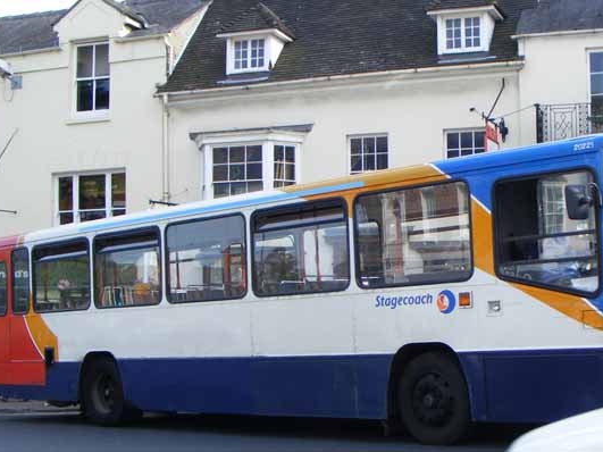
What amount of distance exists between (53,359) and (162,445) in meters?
4.05

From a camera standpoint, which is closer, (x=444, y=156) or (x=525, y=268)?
(x=525, y=268)

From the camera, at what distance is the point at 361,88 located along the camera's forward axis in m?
20.8

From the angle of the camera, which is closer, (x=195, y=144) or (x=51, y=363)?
(x=51, y=363)

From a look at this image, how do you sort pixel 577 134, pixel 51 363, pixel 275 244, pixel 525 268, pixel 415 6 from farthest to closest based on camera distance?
pixel 415 6 > pixel 577 134 > pixel 51 363 > pixel 275 244 > pixel 525 268

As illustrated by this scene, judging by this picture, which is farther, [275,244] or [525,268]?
[275,244]

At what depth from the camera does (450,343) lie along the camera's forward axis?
967cm

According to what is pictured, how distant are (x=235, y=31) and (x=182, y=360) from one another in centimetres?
1161

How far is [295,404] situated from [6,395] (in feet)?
21.4

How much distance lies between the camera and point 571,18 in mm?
19571

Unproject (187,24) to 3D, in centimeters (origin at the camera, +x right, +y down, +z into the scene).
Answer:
(-286, -509, 2391)

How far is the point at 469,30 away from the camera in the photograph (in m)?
20.5

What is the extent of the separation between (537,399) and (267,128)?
1303cm

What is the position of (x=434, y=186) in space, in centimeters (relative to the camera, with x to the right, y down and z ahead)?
(141, -42, 994)

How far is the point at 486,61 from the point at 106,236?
9.75 metres

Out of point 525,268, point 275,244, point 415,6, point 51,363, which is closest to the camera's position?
point 525,268

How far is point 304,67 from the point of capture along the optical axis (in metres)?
21.7

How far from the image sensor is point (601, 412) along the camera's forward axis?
5565mm

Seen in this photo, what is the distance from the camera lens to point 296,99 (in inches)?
844

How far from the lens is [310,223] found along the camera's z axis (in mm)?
11013

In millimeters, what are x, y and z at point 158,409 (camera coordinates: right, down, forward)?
(-1942, 2492, 12884)

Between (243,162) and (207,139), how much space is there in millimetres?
1054

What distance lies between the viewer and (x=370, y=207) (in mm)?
10430
